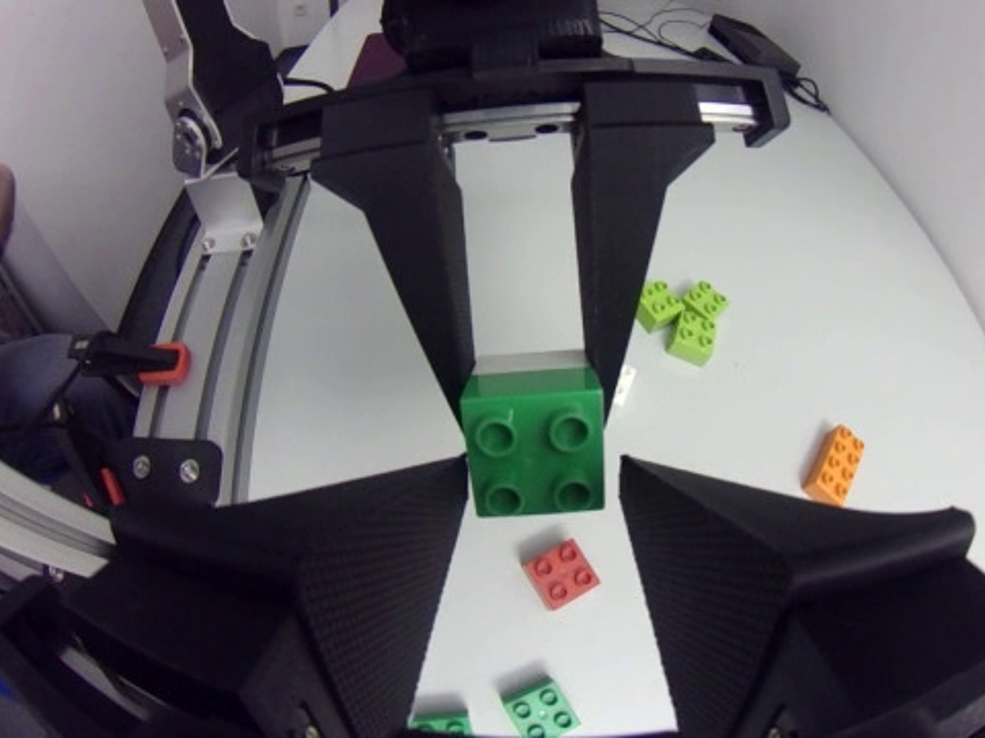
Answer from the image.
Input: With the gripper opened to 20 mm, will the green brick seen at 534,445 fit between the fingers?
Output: no
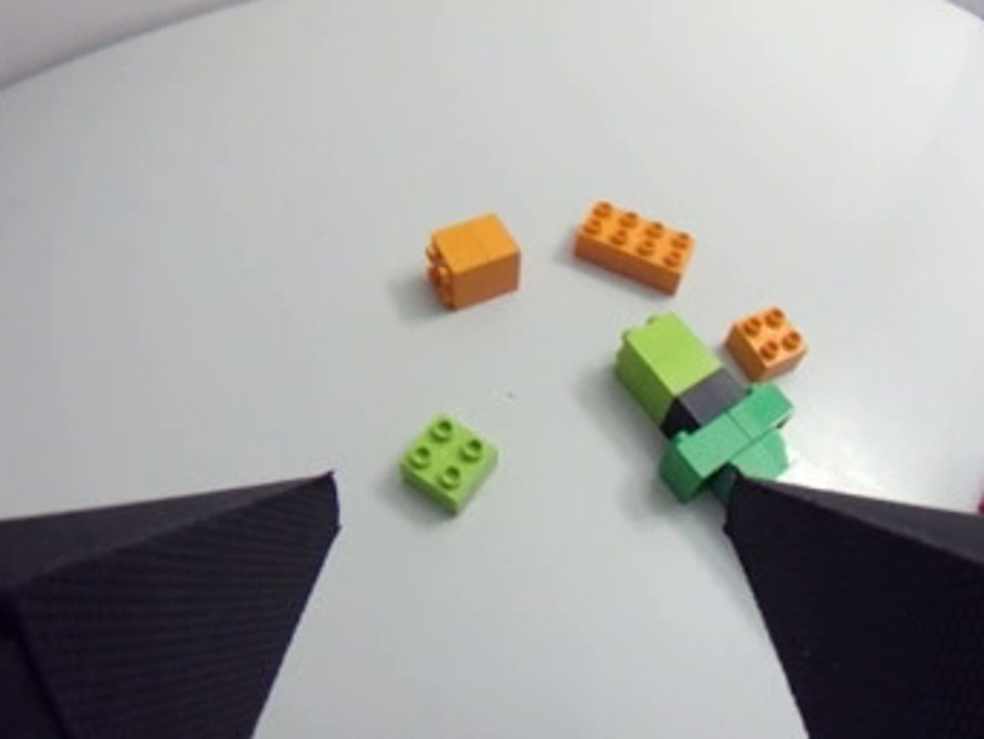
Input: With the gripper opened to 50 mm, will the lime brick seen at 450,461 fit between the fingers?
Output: yes
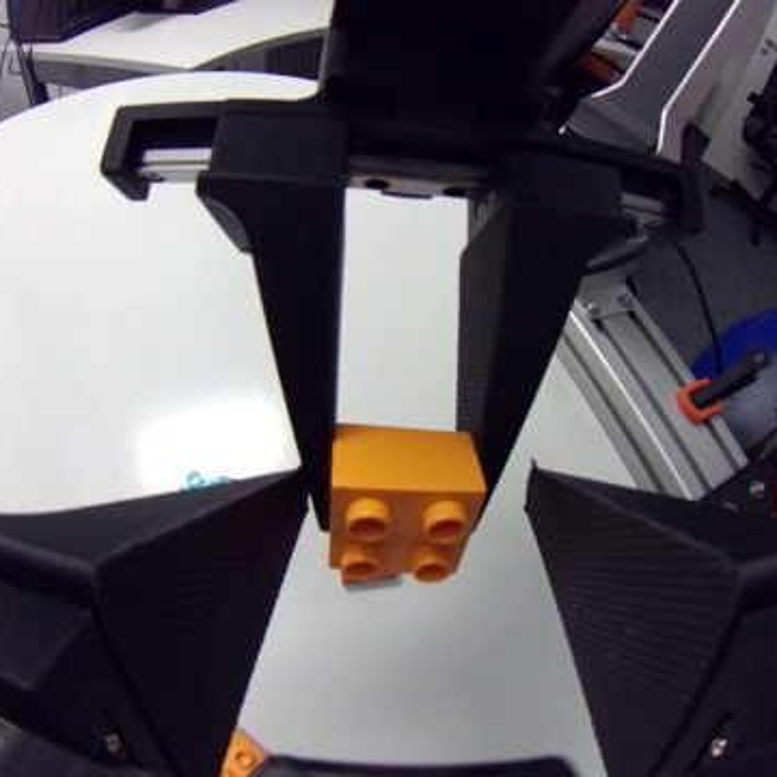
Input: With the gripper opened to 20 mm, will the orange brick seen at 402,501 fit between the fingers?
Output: no
